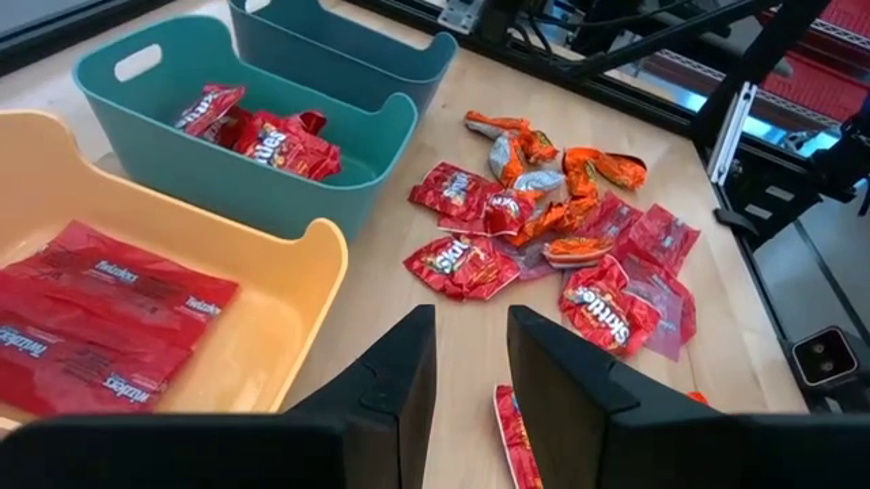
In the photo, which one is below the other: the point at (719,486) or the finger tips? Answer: In the photo, the point at (719,486) is below the finger tips.
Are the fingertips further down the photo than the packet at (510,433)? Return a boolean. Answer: False.
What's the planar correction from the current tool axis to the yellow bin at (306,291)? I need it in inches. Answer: Move the gripper 3.6 inches left and 2.4 inches down.
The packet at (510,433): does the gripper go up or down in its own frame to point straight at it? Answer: To aim directly at the packet at (510,433), the end effector must shift, in its own frame, down.
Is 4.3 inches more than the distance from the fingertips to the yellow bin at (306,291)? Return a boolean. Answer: false
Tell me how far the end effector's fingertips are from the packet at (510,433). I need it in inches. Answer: About 7.2 inches straight-line.
